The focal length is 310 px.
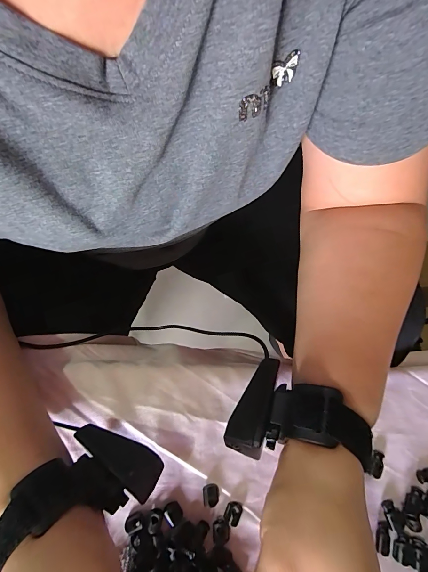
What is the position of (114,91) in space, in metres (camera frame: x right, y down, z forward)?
(-0.055, -0.109, 0.173)

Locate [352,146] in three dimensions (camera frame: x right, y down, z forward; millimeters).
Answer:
(97, -98, 217)

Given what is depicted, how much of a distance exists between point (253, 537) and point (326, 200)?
0.29m

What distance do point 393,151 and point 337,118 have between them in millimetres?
46

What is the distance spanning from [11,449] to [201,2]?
27.0 cm

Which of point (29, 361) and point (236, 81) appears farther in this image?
point (29, 361)

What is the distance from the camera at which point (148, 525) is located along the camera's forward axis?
247 mm

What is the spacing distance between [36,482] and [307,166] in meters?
0.32

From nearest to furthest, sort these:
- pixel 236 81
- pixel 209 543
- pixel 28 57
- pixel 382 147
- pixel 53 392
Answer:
pixel 28 57
pixel 236 81
pixel 382 147
pixel 209 543
pixel 53 392

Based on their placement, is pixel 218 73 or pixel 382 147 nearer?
pixel 218 73

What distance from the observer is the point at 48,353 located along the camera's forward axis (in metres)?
0.30

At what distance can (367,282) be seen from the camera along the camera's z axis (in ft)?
0.73

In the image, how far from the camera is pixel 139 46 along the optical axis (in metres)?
0.16

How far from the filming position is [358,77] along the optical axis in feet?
0.59

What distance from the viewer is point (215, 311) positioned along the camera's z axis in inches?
32.52

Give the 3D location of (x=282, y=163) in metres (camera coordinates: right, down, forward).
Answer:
(0.053, -0.094, 0.237)

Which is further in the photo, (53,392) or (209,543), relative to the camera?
(53,392)

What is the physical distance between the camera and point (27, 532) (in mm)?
167

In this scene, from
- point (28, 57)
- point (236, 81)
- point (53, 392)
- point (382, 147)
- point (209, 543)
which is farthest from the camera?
point (53, 392)

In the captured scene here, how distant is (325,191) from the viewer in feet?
0.87

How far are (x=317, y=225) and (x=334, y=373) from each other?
13.4cm

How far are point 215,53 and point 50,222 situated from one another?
0.14m

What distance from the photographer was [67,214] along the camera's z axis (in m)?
0.21
